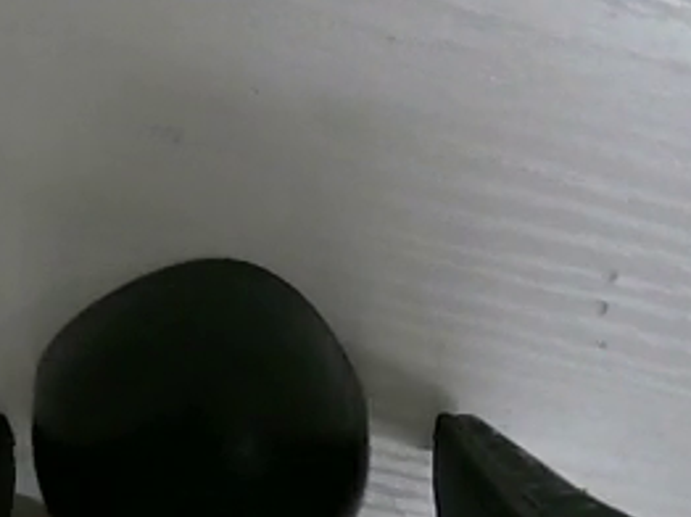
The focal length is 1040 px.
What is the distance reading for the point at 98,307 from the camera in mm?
138

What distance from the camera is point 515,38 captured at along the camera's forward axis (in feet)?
0.444

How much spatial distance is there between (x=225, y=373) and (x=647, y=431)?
67mm

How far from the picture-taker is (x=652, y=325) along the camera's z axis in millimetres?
150

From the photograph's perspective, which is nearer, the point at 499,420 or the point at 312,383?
the point at 312,383

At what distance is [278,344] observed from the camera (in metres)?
0.132

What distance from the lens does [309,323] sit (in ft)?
0.458

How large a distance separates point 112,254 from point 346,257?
0.032m

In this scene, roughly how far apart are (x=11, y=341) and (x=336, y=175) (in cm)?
5.1

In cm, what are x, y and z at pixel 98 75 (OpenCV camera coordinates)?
(-3.2, -2.3, 13.2)

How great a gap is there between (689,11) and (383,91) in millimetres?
40

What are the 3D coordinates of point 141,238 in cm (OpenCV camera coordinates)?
(-2.8, -0.3, 13.9)

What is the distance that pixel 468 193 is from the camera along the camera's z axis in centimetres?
14.1

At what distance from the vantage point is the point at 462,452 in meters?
0.128

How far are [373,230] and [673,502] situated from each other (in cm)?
6.4

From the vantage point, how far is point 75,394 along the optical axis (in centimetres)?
12.9

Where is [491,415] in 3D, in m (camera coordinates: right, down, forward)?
(0.021, 0.023, 0.152)

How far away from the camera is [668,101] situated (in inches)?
5.50

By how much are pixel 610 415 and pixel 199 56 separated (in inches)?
3.09
